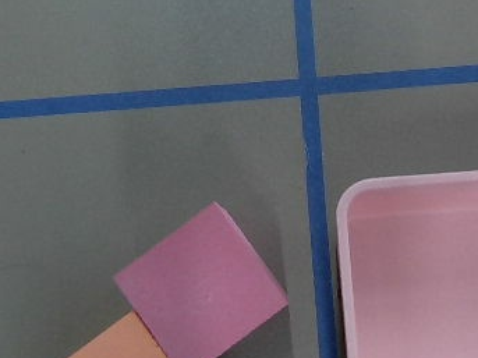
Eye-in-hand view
[request] Determine the physical width of the block seen at x=202, y=289. Give it in m. Leave out the unit.
[reply] 0.059
[request] What is the distance between the camera and the block seen at x=202, y=289 (m)? Leave out the unit.
[reply] 0.288
